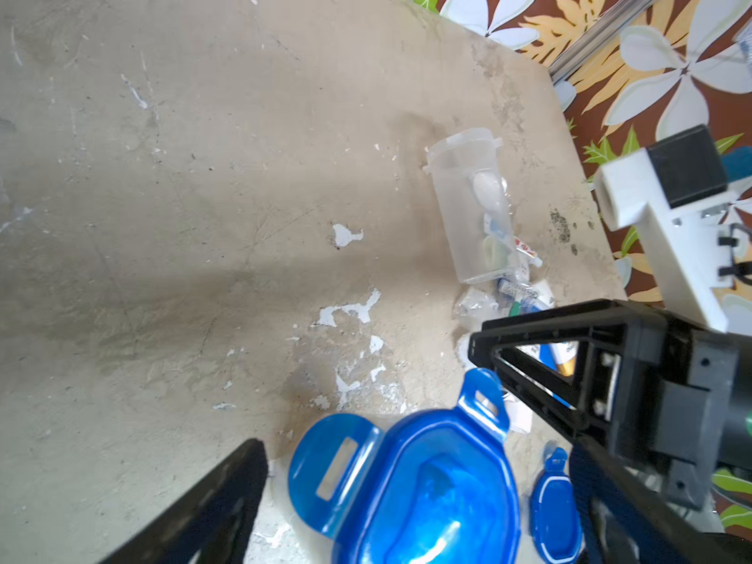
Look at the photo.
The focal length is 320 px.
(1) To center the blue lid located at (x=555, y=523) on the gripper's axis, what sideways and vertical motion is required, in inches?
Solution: Right: 5.7 inches / down: 11.6 inches
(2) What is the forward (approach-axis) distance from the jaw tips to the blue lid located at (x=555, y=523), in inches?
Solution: 5.3 inches
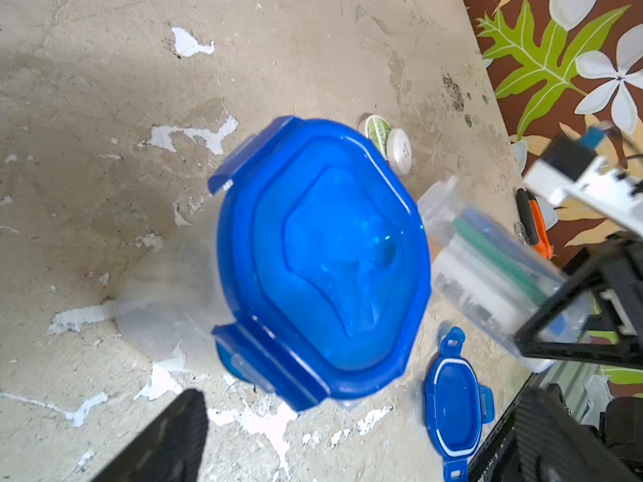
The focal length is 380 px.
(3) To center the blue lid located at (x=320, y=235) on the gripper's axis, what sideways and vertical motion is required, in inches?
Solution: Left: 0.6 inches / up: 1.0 inches
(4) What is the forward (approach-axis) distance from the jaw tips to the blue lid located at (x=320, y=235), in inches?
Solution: 1.5 inches
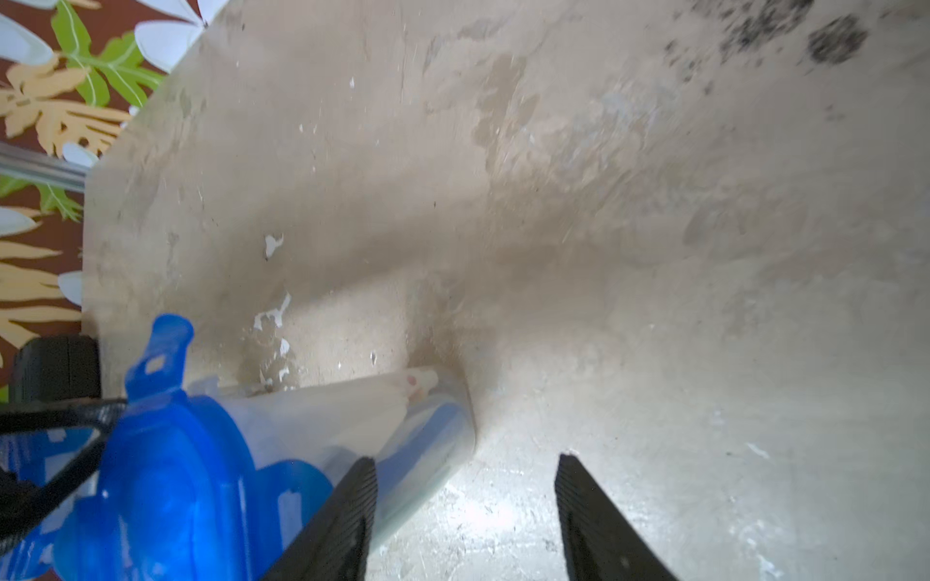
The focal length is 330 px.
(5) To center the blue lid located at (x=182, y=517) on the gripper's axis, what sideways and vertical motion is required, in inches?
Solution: Left: 3.3 inches / down: 0.4 inches
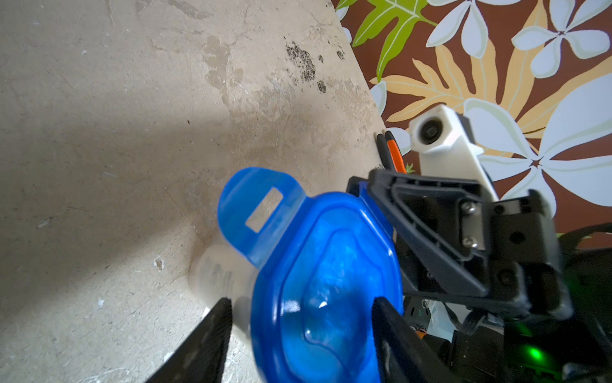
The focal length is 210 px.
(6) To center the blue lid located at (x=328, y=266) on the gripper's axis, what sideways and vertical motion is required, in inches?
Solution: Right: 0.4 inches / up: 0.8 inches
